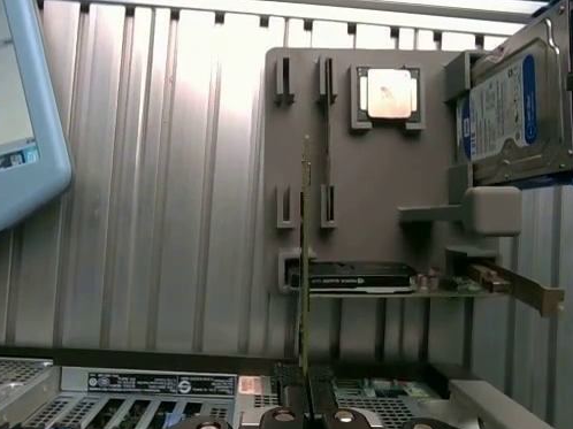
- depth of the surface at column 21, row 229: 15 in
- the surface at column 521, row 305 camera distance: 16 in
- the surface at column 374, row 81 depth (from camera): 15 in
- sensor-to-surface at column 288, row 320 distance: 16 in
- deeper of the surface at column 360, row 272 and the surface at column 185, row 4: the surface at column 185, row 4
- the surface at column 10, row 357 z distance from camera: 15 in
